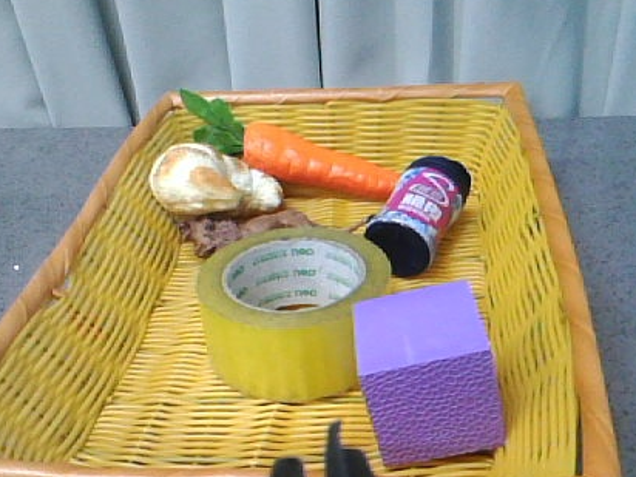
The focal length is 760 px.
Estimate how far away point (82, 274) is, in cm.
45.8
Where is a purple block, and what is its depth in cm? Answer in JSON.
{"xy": [426, 369], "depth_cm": 33.1}
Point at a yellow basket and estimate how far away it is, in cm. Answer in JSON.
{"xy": [90, 406], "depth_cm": 41.0}
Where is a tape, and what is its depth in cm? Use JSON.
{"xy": [278, 292], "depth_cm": 47.7}
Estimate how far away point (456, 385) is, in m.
0.34
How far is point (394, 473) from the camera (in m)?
0.36
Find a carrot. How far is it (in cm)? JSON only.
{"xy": [269, 148], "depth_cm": 57.5}
